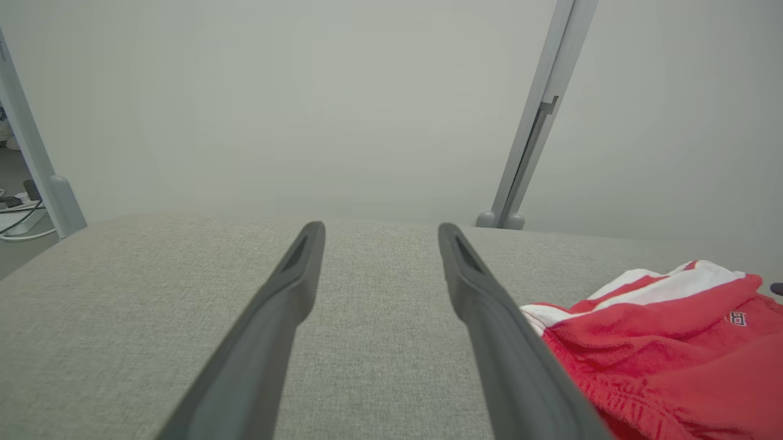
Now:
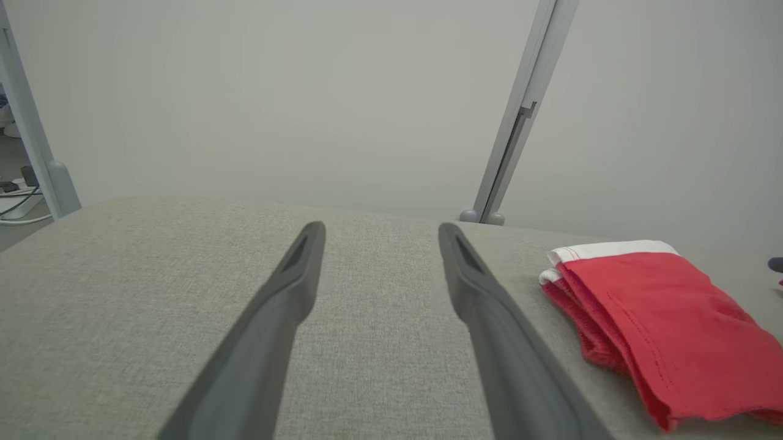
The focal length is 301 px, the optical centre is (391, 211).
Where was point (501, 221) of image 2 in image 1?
[521, 223]
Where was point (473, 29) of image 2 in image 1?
[490, 20]
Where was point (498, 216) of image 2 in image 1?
[517, 217]
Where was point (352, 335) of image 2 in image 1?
[392, 377]
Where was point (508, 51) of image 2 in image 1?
[528, 43]
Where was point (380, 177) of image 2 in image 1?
[393, 181]
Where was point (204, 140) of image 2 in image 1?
[209, 149]
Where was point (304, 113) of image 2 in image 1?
[313, 117]
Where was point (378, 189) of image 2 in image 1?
[392, 193]
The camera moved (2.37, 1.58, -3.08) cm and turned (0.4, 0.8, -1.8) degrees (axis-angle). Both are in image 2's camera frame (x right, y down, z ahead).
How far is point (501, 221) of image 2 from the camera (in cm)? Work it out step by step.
Match in image 1: (521, 223)
Lens distortion: small
Corrected for the turn = (521, 223) rotated by (-0.4, -0.8, 1.8) degrees = (516, 229)
Parallax in x = 516 − 501 = 15 px
Pixels from centre = 516 − 391 = 125 px
Depth = (focal length × move right − pixels from centre × move ahead) ÷ parallax = (301 × 2.37 − 125 × (-3.08)) ÷ 15 = (713.37 − (-385)) ÷ 15 = 1098.37 ÷ 15 = 73.2 cm
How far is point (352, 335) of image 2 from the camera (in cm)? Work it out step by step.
Match in image 1: (392, 377)
Lens distortion: small
Corrected for the turn = (392, 377) rotated by (-0.4, -0.8, 1.8) degrees = (383, 380)
Parallax in y = 380 − 335 = 45 px
Pixels from centre = 380 − 211 = 169 px
Depth = (focal length × move down − pixels from centre × move ahead) ÷ parallax = (301 × 1.58 − 169 × (-3.08)) ÷ 45 = (475.58 − (-520.52)) ÷ 45 = 996.1 ÷ 45 = 22.1 cm
